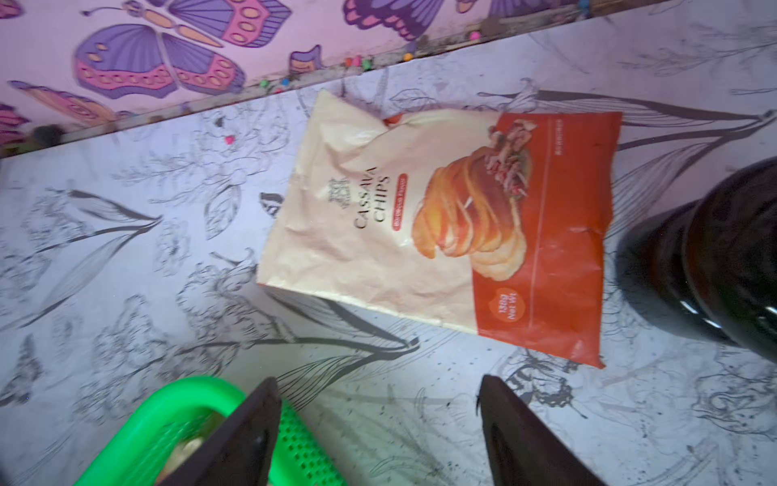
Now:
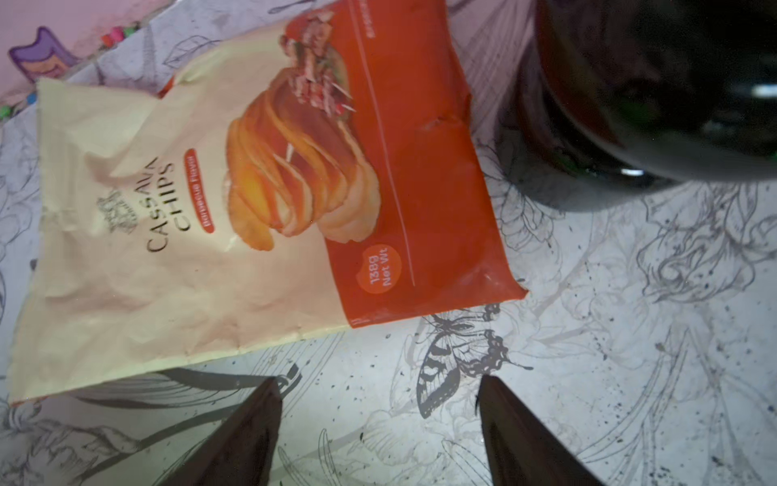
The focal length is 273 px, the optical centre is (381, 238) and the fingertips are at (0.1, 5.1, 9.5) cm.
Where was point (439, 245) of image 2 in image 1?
[555, 309]
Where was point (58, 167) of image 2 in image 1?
[310, 146]
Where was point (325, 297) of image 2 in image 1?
[464, 306]
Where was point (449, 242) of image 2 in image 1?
[563, 310]
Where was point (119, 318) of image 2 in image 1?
[331, 261]
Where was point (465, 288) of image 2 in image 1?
[563, 345]
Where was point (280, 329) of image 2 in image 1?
[429, 313]
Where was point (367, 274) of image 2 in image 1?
[497, 305]
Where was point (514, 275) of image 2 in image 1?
[599, 351]
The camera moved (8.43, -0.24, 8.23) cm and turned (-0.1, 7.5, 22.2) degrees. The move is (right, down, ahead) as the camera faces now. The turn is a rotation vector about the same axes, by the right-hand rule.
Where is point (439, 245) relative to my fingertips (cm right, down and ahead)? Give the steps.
In image 1: (555, 309)
Lens distortion: small
With the camera's turn undone = (555, 309) rotated by (0.1, -7.5, -22.2) degrees = (521, 244)
Shift in x = 521 - 439 = 82 px
Pixels from centre = 521 - 381 = 140 px
Depth = (focal length * move right - pixels from centre * move ahead) / shift = (273 * 8.43 - 140 * 8.23) / 82 = (2301.39 - 1152.2) / 82 = 1149.19 / 82 = 14.0 cm
Right of the camera = (x - centre x) * depth / focal length = (439 - 381) * 14.0 / 273 = 3.0 cm
Down from the camera = (y - centre y) * depth / focal length = (245 - 238) * 14.0 / 273 = 0.4 cm
From the fingertips = (right, down, depth) - fingertips = (3.0, 0.4, 14.0) - (0.1, 5.1, 9.5) = (2.9, -4.7, 4.5) cm
Would the fingertips close on that exact spot? no
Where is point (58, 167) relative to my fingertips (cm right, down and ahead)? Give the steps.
In image 1: (310, 146)
Lens distortion: small
With the camera's turn undone = (310, 146) rotated by (0.1, -7.5, -22.2) degrees = (239, 183)
Shift in x = 239 - 58 = 181 px
Pixels from centre = 239 - 381 = -142 px
Depth = (focal length * move right - pixels from centre * move ahead) / shift = (273 * 8.43 - (-142) * 8.23) / 181 = (2301.39 - (-1168.66)) / 181 = 3470.05 / 181 = 19.2 cm
Right of the camera ~ -22.8 cm
Down from the camera ~ -4.7 cm
From the fingertips = (right, down, depth) - fingertips = (-22.8, -4.7, 19.2) - (0.1, 5.1, 9.5) = (-22.9, -9.8, 9.7) cm
Would the fingertips close on that exact spot? no
